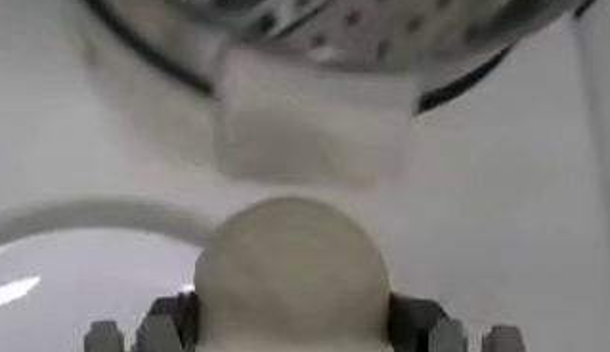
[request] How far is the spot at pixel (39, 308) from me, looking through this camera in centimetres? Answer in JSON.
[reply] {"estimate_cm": 37.9}
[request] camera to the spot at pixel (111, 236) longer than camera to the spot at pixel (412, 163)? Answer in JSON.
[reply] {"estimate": false}
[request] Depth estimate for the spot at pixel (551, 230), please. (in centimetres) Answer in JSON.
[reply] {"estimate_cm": 49.7}
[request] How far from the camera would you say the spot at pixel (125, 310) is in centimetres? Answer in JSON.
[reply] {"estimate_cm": 39.3}
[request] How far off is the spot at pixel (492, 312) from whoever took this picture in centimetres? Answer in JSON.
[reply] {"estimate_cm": 46.8}
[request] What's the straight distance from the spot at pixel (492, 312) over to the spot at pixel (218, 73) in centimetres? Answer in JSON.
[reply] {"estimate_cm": 30.6}
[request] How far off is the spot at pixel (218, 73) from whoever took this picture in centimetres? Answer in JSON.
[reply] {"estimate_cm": 25.7}
